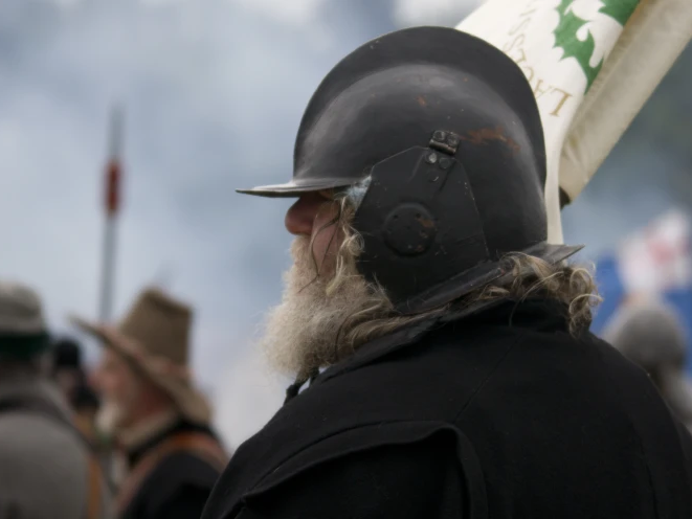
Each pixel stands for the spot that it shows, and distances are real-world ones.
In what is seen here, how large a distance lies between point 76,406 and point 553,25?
18.0ft

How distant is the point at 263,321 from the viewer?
6.61ft

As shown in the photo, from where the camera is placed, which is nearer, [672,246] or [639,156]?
[672,246]

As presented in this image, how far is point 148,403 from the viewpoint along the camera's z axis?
4.24 metres

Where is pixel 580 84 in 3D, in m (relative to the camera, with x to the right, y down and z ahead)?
(0.49, -0.37, 2.18)

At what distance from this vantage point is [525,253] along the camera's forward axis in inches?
67.9

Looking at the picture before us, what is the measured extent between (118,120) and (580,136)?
6734 millimetres

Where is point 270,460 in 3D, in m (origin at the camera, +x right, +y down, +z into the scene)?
(-0.11, 0.29, 1.49)

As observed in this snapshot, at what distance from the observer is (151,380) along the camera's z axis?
4.26 m

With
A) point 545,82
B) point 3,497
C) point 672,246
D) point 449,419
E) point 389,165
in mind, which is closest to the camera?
point 449,419

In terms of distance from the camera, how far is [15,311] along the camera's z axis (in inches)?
142

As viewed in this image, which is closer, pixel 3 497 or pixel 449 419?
pixel 449 419

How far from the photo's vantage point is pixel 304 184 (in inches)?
70.7

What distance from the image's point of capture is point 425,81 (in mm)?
1814

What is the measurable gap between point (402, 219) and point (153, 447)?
2697 mm

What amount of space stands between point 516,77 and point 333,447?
0.84m

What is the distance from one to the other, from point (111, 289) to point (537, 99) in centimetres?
616

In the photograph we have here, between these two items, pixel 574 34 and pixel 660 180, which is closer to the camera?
pixel 574 34

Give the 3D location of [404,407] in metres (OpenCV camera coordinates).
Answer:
(0.08, 0.21, 1.47)

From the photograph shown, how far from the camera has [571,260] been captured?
193 cm

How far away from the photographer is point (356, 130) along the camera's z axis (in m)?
1.78

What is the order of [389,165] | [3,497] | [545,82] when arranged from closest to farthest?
[389,165] < [545,82] < [3,497]

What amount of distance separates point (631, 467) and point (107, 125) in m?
16.6
